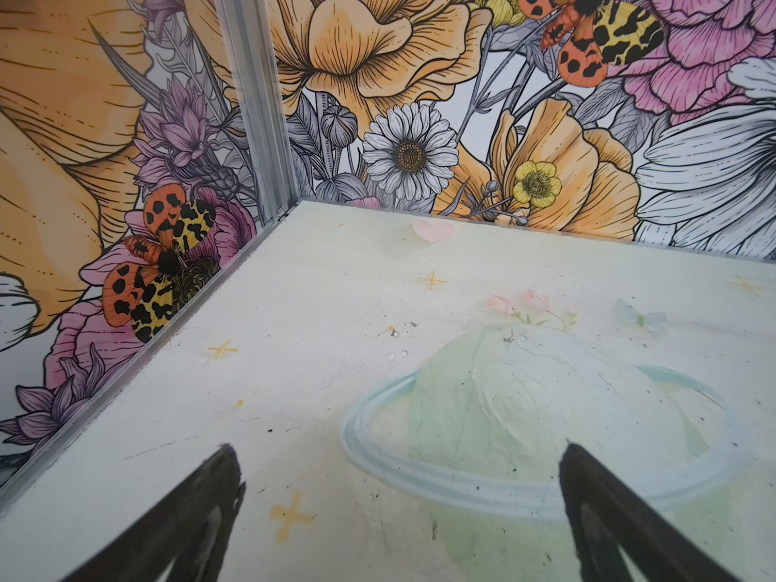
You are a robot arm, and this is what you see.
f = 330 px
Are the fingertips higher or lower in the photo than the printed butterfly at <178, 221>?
lower

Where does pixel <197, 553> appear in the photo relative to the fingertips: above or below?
below

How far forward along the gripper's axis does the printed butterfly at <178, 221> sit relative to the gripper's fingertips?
272 mm

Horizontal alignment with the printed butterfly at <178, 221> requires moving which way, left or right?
left

